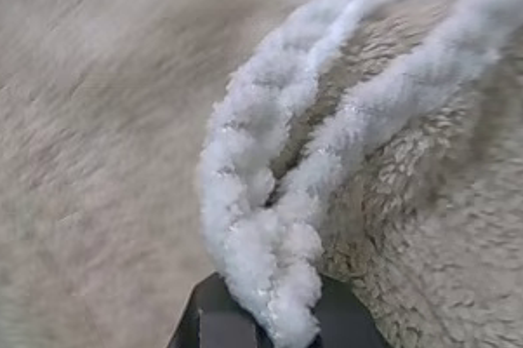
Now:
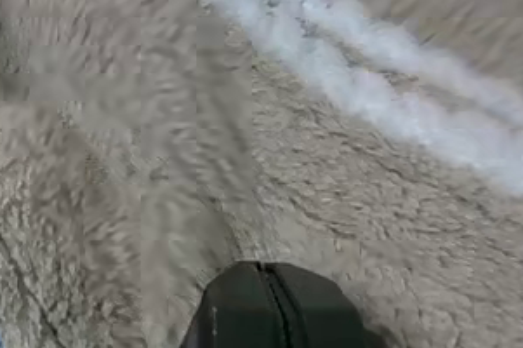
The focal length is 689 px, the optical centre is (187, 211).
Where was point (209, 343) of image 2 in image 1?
on the gripper
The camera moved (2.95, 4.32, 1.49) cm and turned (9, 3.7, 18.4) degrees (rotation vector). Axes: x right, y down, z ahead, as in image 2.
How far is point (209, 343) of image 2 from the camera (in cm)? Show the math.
Same point in image 1: it moves with the camera, so can't triangulate
Depth ≈ 7.1 cm
